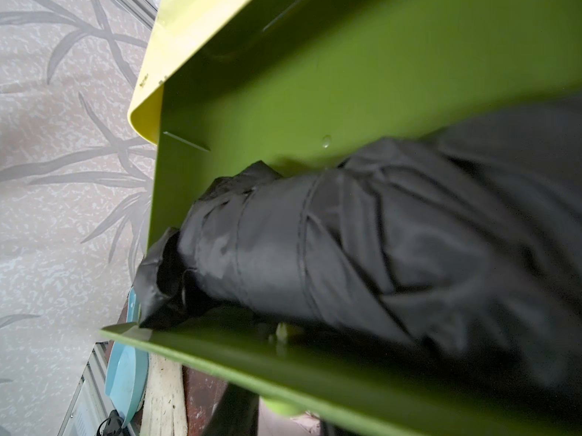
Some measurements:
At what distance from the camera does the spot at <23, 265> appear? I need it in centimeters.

Around 50.0 cm

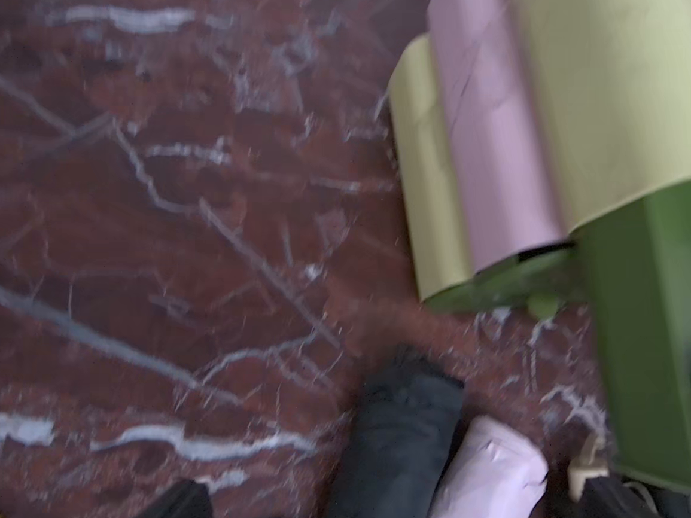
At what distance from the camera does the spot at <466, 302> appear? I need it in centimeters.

Around 29.3 cm

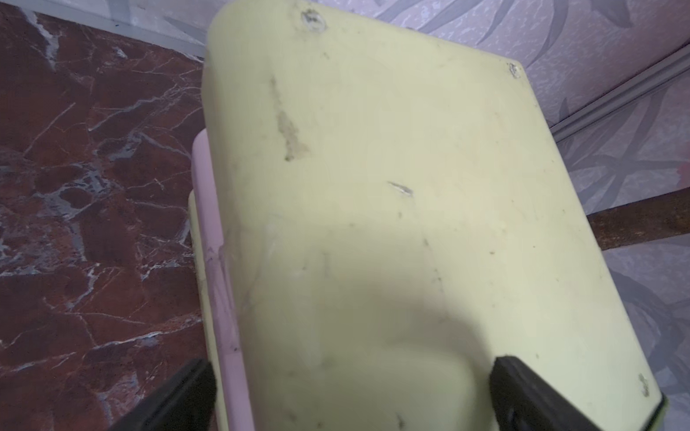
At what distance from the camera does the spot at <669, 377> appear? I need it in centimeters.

Around 51.9 cm

